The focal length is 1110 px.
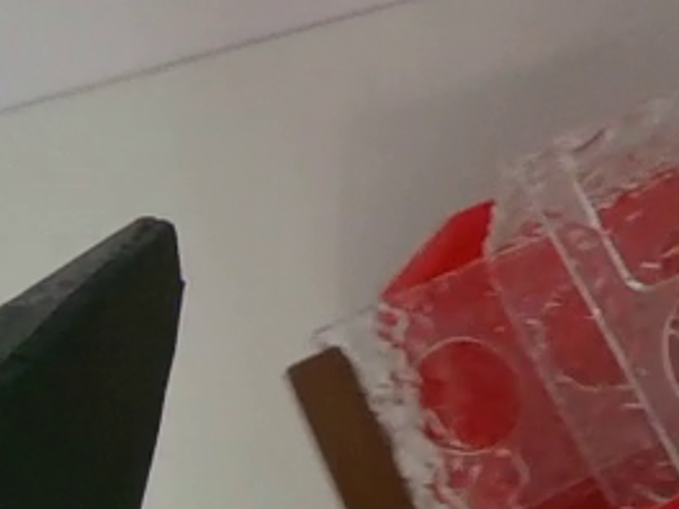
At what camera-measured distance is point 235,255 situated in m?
0.489

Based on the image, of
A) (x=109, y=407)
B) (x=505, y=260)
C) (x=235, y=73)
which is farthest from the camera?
(x=235, y=73)

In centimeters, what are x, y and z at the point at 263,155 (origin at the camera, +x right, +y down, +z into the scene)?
(-3.3, -4.5, 49.9)

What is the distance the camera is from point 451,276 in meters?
0.359

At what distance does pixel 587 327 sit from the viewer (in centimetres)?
35.2

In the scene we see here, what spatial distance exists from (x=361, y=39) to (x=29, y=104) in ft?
0.535

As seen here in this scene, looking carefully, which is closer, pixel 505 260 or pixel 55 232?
pixel 505 260

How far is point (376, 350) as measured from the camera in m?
0.345

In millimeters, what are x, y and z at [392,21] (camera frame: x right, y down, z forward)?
(25, -107, 501)

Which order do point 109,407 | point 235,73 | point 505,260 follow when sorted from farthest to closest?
point 235,73 → point 505,260 → point 109,407

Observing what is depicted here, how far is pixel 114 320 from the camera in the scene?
0.124m

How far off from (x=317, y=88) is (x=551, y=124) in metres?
0.108

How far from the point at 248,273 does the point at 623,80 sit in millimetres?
181

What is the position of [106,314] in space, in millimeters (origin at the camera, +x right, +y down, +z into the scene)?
(-24, 6, 121)

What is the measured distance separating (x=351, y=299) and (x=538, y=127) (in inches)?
4.25

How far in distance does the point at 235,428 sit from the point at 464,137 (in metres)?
0.153

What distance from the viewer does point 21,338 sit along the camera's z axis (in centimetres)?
10.4

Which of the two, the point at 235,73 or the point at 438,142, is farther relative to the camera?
the point at 235,73

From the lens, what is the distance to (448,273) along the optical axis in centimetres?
38.6

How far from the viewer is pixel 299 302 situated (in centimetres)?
47.6

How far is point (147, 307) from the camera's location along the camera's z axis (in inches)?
5.37

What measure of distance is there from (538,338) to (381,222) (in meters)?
0.139
